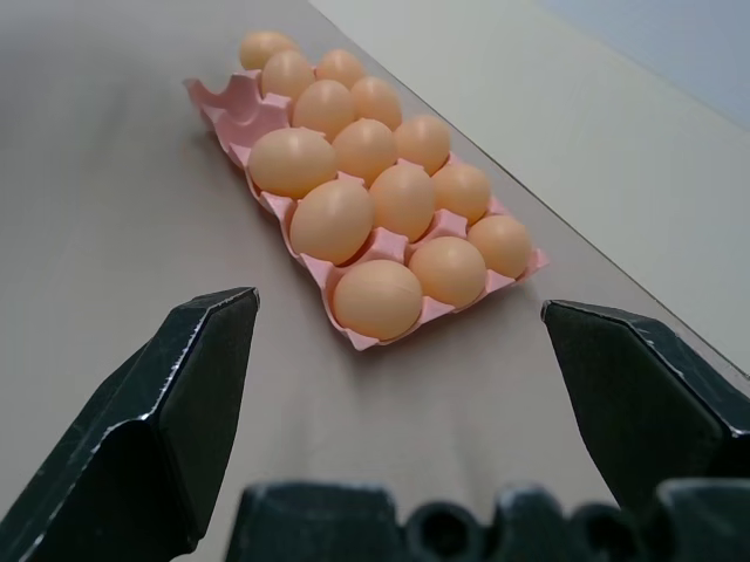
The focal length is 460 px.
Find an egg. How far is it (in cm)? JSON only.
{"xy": [379, 293], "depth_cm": 21.4}
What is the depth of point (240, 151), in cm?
27.9
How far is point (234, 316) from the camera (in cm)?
8.5
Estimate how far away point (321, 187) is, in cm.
24.7
